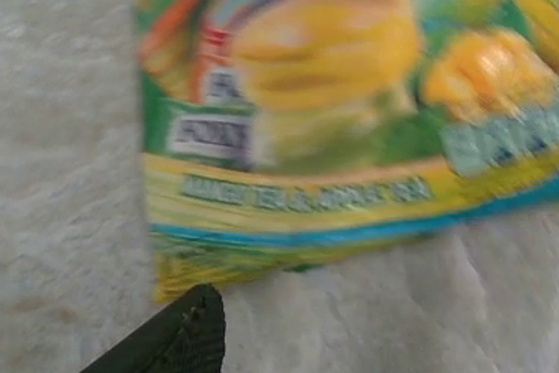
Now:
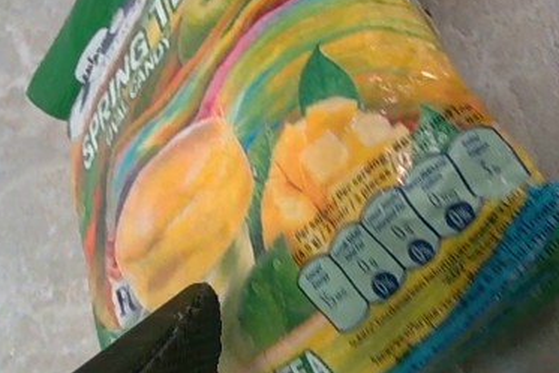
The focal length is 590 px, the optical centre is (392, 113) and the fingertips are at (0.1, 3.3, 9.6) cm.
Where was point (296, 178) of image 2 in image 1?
[468, 69]
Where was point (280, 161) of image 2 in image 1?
[455, 52]
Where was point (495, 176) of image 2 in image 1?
out of view
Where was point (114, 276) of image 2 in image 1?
[216, 62]
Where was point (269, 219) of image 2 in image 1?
[434, 86]
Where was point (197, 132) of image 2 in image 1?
out of view
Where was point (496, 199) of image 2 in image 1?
out of view
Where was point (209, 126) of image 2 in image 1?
out of view
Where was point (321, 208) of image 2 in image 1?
[482, 96]
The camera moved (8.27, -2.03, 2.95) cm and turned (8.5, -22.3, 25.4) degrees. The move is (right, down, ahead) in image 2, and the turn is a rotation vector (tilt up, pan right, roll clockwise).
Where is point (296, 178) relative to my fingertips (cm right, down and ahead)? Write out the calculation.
Same point in image 1: (468, 69)
Lens distortion: small
Without the rotation = (468, 69) rotated by (-8.5, 22.3, -25.4) degrees = (707, 68)
Parallax in x = 707 - 296 = 411 px
Pixels from centre = 707 - 392 = 315 px
Depth = (focal length * move right - pixels from centre * move ahead) / parallax = (590 * 8.27 - 315 * 2.95) / 411 = (4879.3 - 929.25) / 411 = 3950.05 / 411 = 9.6 cm
Right of the camera = (x - centre x) * depth / focal length = (296 - 392) * 9.6 / 590 = -1.6 cm
Down from the camera = (y - centre y) * depth / focal length = (178 - 113) * 9.6 / 590 = 1.1 cm
Offset = (right, down, depth) - fingertips = (-1.6, 1.1, 9.6) - (0.1, 3.3, 9.6) = (-1.7, -2.2, 0.0) cm
If I closed now, would that point be between the fingertips? no
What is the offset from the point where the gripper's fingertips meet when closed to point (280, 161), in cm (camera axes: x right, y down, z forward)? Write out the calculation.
Same point in image 1: (455, 52)
Lens distortion: small
Without the rotation = (455, 52) rotated by (-8.5, 22.3, -25.4) degrees = (683, 58)
Parallax in x = 683 - 280 = 403 px
Pixels from centre = 683 - 392 = 291 px
Depth = (focal length * move right - pixels from centre * move ahead) / parallax = (590 * 8.27 - 291 * 2.95) / 403 = (4879.3 - 858.45) / 403 = 4020.85 / 403 = 10.0 cm
Right of the camera = (x - centre x) * depth / focal length = (280 - 392) * 10.0 / 590 = -1.9 cm
Down from the camera = (y - centre y) * depth / focal length = (161 - 113) * 10.0 / 590 = 0.8 cm
Offset = (right, down, depth) - fingertips = (-1.9, 0.8, 10.0) - (0.1, 3.3, 9.6) = (-2.0, -2.5, 0.4) cm
If I closed now, would that point be between the fingertips? no
